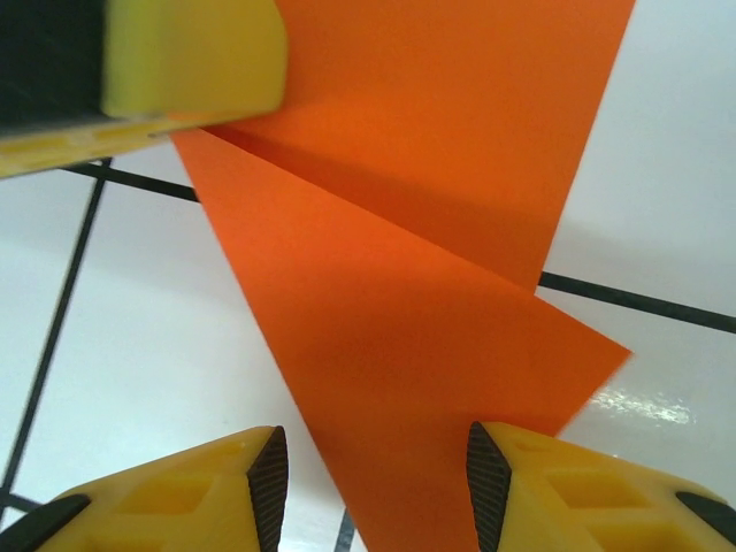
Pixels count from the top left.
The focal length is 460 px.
pixel (x=660, y=225) depth value (centimetres) = 11.6
depth at pixel (x=104, y=362) (centimetres) = 13.2
depth reading for pixel (x=346, y=520) (centimetres) = 12.0
less depth (pixel (x=96, y=43) vs pixel (x=468, y=269)) = pixel (x=96, y=43)
pixel (x=140, y=340) depth estimate (centimetres) = 13.2
